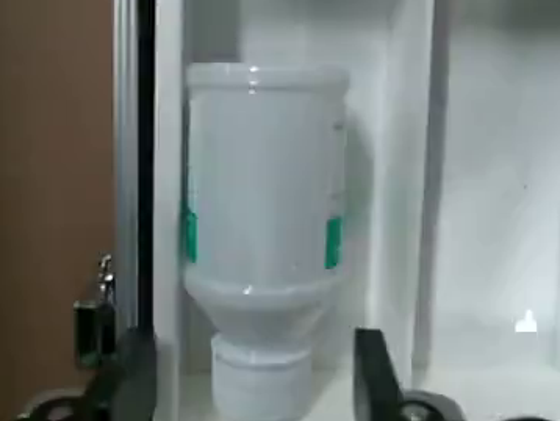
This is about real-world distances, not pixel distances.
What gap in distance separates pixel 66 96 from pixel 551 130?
19.4cm

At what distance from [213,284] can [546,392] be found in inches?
4.73

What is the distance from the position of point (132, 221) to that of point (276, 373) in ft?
0.187

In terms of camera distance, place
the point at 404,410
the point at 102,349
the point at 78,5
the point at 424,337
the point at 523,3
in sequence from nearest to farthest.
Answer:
the point at 404,410, the point at 102,349, the point at 523,3, the point at 424,337, the point at 78,5

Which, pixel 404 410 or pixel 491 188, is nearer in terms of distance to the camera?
pixel 404 410

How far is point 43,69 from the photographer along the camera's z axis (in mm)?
257

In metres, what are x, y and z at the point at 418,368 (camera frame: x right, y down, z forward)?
(0.047, 0.054, 0.211)

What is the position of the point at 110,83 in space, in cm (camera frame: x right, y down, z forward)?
(-7.4, -5.5, 26.1)

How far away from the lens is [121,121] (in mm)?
153

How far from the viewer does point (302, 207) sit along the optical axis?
156 mm

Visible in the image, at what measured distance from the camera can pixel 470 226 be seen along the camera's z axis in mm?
204

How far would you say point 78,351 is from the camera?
16.0 cm

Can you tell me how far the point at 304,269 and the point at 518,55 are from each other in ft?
0.336

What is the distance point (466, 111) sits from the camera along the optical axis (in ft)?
0.640

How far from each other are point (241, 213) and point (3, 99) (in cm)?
15.7

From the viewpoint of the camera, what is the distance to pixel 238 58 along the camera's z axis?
180 millimetres

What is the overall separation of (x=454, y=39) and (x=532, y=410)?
120mm

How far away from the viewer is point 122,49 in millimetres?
149

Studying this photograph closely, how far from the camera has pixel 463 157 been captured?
198 mm

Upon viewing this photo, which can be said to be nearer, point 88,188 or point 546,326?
point 546,326

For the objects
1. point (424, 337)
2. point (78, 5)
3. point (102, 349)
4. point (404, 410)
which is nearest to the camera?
point (404, 410)

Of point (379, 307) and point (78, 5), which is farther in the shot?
point (78, 5)

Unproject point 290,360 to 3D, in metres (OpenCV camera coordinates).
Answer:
(0.003, 0.041, 0.171)
